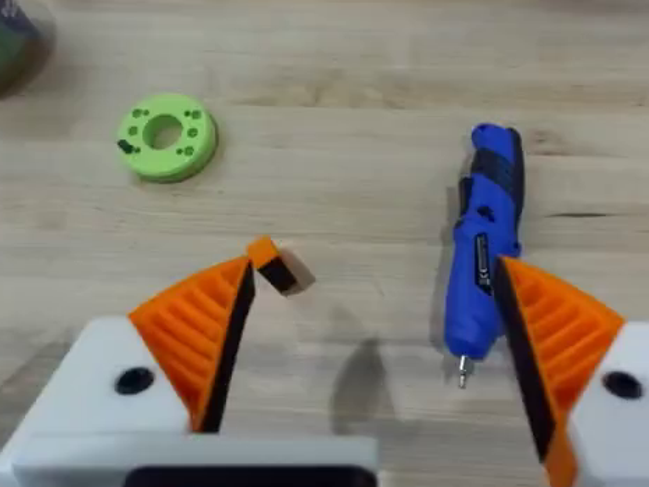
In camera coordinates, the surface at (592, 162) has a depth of 17.7 inches.
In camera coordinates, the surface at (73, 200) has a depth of 19.8 inches.
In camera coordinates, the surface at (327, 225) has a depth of 18.3 inches.
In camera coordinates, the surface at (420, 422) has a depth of 15.9 inches.
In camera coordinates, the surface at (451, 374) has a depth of 16.2 inches.
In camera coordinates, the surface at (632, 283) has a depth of 16.3 inches.
